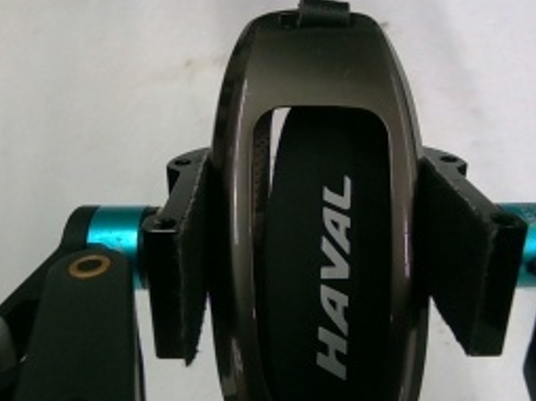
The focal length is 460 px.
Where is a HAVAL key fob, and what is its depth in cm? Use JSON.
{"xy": [313, 228], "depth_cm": 7.4}
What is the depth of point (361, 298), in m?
0.072
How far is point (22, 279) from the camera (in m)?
0.198
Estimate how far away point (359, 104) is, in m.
0.078
